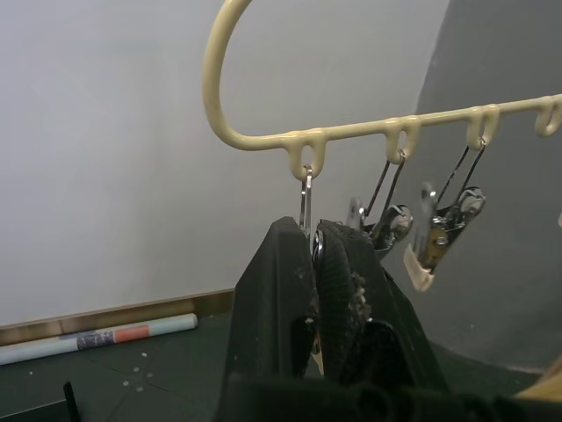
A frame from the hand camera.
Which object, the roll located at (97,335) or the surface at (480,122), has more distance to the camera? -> The roll located at (97,335) is deeper.
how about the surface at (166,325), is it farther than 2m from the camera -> no
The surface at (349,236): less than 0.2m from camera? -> yes
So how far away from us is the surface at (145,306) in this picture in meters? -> It's roughly 1.022m from the lens.
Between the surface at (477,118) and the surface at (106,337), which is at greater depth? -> The surface at (106,337) is deeper.
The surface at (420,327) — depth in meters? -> 0.066m.
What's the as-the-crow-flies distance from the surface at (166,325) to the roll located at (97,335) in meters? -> approx 0.195m
